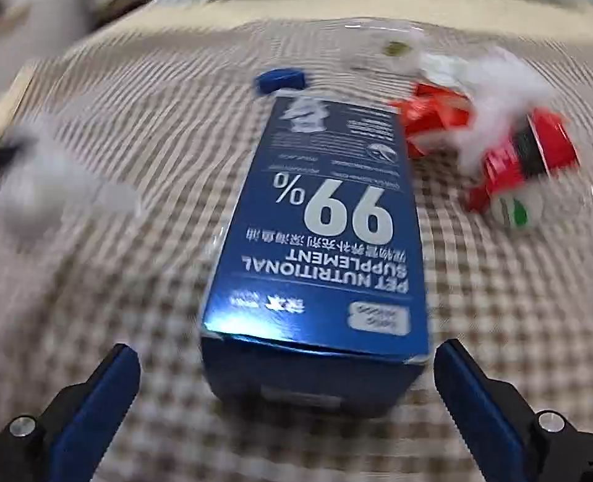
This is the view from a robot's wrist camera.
depth from camera for pixel (577, 234)
Give it in inches. -> 8.2 inches.
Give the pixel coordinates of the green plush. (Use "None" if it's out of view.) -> None
How far do you reckon pixel (562, 141) is from the blue pet-supplement box at pixel (322, 231) in inches? (Use "None" if it's out of view.) -> 7.0 inches.
Give the 3D distance separating pixel (201, 267) and pixel (68, 346). Give it in inches. -> 3.5 inches.
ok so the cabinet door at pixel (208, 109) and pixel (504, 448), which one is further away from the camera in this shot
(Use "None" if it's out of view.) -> None
